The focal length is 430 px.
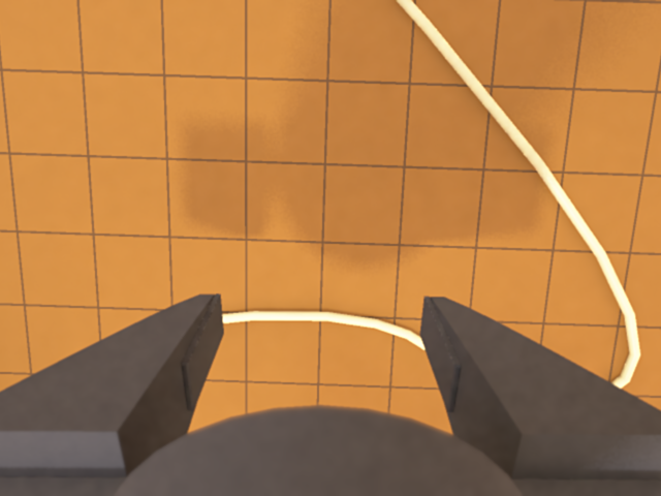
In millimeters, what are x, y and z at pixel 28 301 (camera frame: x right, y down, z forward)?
(-116, 20, 165)

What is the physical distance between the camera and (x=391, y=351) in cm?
16.7

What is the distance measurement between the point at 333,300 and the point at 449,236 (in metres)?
0.050

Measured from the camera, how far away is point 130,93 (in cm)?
15.1

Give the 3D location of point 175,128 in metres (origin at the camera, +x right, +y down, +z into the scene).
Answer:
(-0.055, -0.042, 0.153)

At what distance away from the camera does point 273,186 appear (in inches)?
6.16

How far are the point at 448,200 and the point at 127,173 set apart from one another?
4.61 inches

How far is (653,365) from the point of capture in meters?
0.167

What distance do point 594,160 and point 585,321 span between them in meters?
0.060

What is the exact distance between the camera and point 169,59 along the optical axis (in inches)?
5.86

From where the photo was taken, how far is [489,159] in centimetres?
15.4

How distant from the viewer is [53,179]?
0.157m

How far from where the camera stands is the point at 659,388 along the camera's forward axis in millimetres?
169

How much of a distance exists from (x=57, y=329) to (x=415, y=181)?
0.148 metres

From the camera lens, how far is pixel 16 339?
0.552 ft

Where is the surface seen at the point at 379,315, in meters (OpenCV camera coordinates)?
(0.019, 0.026, 0.165)
